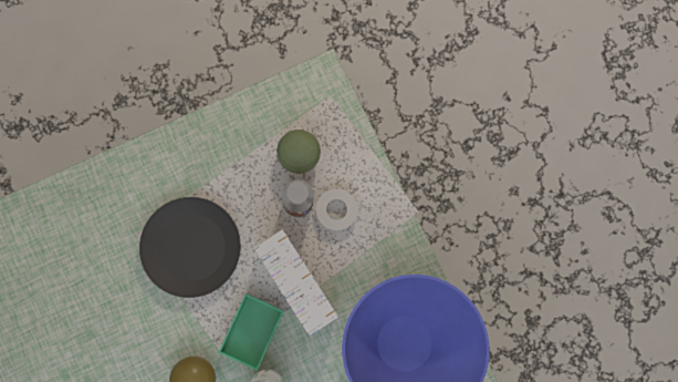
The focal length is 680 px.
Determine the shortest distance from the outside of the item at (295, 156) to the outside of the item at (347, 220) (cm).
4 cm

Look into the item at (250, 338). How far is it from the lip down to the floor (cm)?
3 cm

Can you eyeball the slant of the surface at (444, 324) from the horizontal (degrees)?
56 deg

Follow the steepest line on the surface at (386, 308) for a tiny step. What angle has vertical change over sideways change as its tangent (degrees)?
56 deg

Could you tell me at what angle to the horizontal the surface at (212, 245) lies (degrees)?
0 deg

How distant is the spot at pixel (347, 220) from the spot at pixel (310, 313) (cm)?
17 cm

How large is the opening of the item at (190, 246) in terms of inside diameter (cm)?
15 cm

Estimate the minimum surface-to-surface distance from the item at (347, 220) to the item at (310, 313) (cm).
6 cm

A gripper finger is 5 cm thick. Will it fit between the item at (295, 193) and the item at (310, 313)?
no

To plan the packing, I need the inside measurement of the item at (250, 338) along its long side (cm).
9 cm

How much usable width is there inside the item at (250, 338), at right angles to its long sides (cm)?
6 cm

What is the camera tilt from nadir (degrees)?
9 deg

